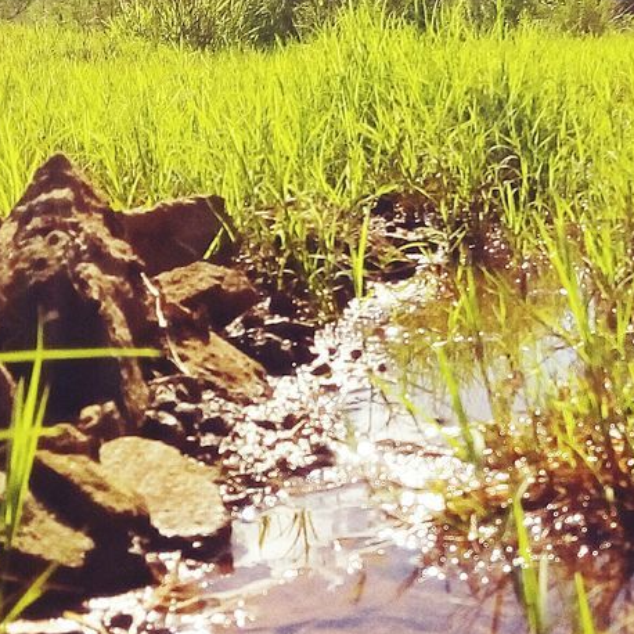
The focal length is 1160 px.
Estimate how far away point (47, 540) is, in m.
1.83
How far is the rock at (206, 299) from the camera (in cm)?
302.7
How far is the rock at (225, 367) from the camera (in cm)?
276.6
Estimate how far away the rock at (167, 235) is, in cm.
317.8
